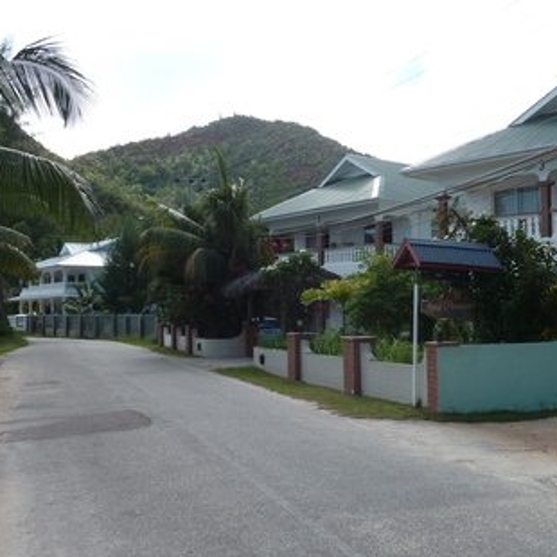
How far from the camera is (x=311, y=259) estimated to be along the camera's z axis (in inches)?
926

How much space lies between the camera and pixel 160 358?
88.5ft

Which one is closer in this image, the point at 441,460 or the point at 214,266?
the point at 441,460

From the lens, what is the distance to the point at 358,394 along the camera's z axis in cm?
1510

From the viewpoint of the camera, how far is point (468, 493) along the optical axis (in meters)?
7.43

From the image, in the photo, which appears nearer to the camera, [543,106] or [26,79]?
[26,79]

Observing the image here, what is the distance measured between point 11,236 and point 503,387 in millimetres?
21518

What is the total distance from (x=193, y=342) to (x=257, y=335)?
3.12 meters

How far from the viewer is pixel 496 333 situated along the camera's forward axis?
44.8 feet

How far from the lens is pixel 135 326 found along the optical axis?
142ft

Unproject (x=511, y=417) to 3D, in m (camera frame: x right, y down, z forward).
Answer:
(3.50, 2.10, 12.12)

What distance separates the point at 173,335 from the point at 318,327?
20.9ft

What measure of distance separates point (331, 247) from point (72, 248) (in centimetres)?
3844

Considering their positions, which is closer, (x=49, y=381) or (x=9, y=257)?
(x=49, y=381)

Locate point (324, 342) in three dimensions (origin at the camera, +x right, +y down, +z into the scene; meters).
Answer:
(1.00, 1.39, 17.80)

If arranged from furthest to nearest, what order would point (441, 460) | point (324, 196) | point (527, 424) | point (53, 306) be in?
1. point (53, 306)
2. point (324, 196)
3. point (527, 424)
4. point (441, 460)

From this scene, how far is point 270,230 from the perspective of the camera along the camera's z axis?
33.2m

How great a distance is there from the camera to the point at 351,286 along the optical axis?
17498 mm

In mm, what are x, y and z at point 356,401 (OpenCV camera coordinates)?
(1377, 2162, 14319)

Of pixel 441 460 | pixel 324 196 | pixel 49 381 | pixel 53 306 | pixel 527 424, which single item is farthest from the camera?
pixel 53 306

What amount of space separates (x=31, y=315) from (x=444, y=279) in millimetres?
46387

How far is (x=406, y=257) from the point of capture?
12897 millimetres

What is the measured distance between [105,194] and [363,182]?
46027 mm
